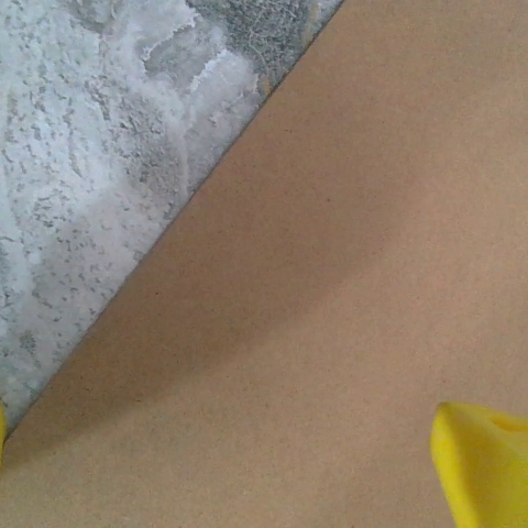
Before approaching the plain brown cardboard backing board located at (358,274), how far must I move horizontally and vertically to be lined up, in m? 0.041 right / 0.014 up
